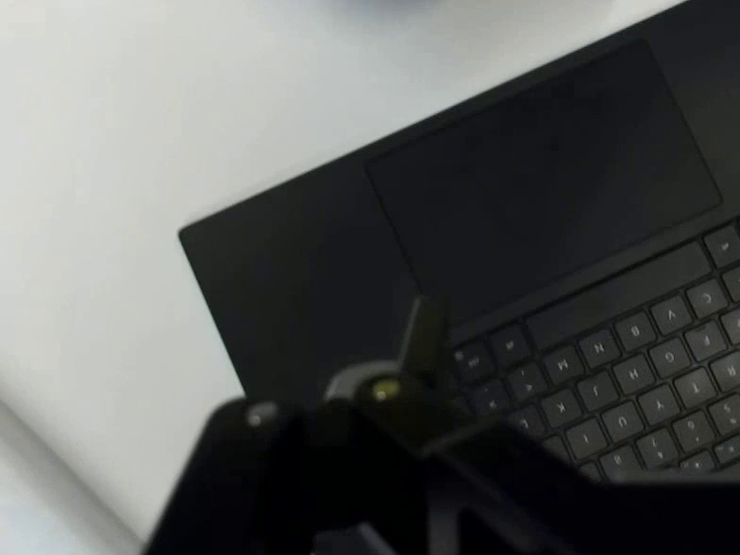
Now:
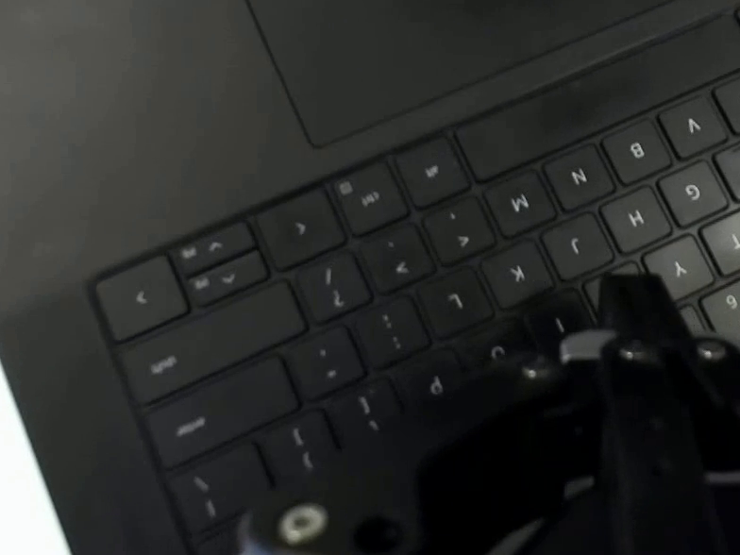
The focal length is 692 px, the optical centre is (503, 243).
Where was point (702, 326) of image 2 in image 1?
[673, 441]
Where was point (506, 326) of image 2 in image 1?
[554, 438]
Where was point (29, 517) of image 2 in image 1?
hidden
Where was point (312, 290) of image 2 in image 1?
hidden
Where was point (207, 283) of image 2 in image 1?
hidden
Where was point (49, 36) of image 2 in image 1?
[288, 264]
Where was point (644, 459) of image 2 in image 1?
on the gripper
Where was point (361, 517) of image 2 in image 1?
on the gripper
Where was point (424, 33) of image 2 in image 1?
[505, 257]
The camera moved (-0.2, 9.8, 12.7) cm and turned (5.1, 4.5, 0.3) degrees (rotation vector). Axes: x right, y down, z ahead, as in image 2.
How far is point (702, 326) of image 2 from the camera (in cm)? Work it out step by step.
Match in image 1: (673, 441)
Lens distortion: small
With the camera's turn undone = (673, 441) rotated by (-5.1, -4.5, -0.3) degrees = (622, 505)
Disparity in y = 505 - 326 = 179 px
Pixels from centre = 505 - 243 = 262 px
Depth = (focal length × move down - pixels from centre × move ahead) / disparity = (692 × 9.8 - 262 × 12.7) / 179 = (6781.6 - 3327.4) / 179 = 3454.2 / 179 = 19.3 cm
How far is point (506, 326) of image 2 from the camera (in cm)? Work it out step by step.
Match in image 1: (554, 438)
Lens distortion: small
With the camera's turn undone = (554, 438) rotated by (-5.1, -4.5, -0.3) degrees = (501, 506)
Disparity in y = 506 - 326 = 180 px
Pixels from centre = 506 - 243 = 263 px
Depth = (focal length × move down - pixels from centre × move ahead) / disparity = (692 × 9.8 - 263 × 12.7) / 180 = (6781.6 - 3340.1) / 180 = 3441.5 / 180 = 19.1 cm
